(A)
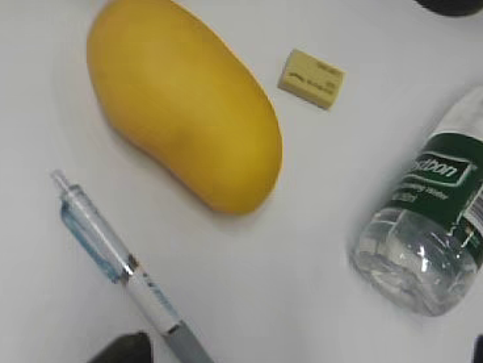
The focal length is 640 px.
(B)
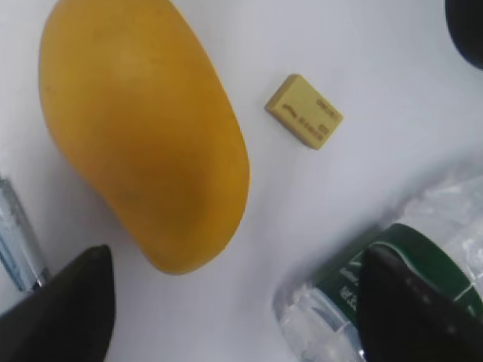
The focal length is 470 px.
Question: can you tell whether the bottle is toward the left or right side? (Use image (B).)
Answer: right

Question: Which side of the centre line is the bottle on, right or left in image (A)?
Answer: right

